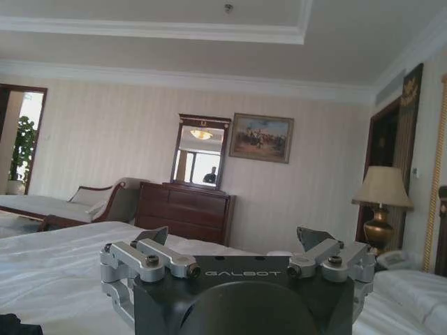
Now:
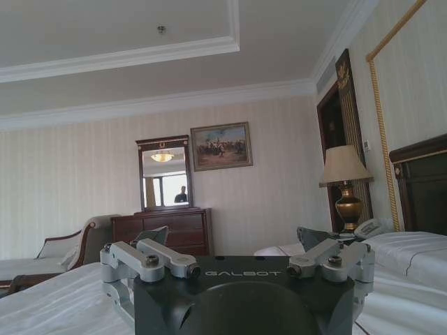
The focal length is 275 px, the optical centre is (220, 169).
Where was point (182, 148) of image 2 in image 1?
[222, 130]
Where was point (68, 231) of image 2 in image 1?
[101, 184]
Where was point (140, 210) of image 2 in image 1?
[168, 181]
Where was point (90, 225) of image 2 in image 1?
[120, 184]
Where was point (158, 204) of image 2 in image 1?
[187, 179]
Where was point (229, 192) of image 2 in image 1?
[257, 185]
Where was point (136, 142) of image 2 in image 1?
[179, 114]
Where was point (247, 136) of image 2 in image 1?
[289, 133]
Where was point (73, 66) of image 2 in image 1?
[136, 30]
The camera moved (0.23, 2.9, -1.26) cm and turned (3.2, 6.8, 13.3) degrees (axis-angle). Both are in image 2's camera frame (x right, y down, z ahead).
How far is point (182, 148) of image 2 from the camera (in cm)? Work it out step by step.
In image 1: (222, 130)
Lens distortion: small
Without the rotation = (222, 130) rotated by (-3.2, -6.8, -13.3) degrees = (182, 150)
Shift in y = 150 - 148 = 2 px, too small to triangulate
Depth by eye ≈ 366.5 cm
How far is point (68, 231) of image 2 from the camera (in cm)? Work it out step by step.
In image 1: (101, 184)
Lens distortion: small
Without the rotation = (101, 184) rotated by (-3.2, -6.8, -13.3) degrees = (68, 234)
Shift in y = 234 - 231 = 3 px, too small to triangulate
Depth by eye ≈ 370.4 cm
